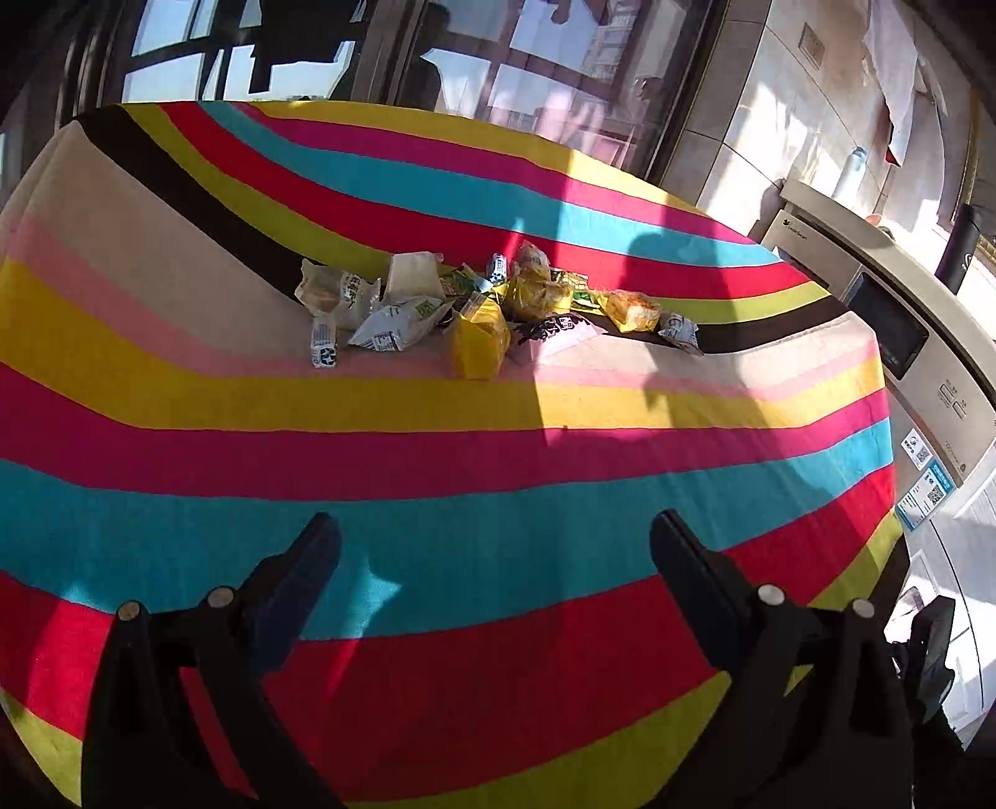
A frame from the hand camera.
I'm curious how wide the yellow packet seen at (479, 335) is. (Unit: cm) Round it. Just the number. 4
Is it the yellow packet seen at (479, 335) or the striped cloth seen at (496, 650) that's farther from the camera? yellow packet
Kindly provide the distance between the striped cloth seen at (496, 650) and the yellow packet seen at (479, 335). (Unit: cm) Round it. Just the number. 18
